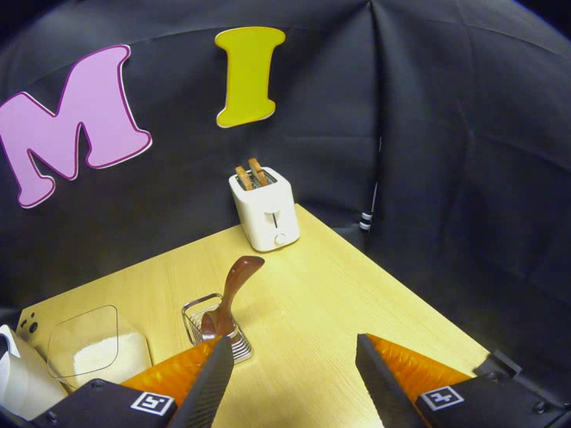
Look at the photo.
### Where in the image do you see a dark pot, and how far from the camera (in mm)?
I can't find the dark pot in this picture.

### What distance separates pixel column 205, row 318 from the camera (mm)? A rough figure will do. Use a full sentence.
The distance between the camera and pixel column 205, row 318 comes out to 335 mm.

### what is distance between pixel column 291, row 230 and the wooden table at column 313, row 290
(in mm) A rough figure will do. Use a full sentence.
The actual distance between pixel column 291, row 230 and the wooden table at column 313, row 290 is close to 181 mm.

### Is a white toaster in the frame? Return a boolean.
True

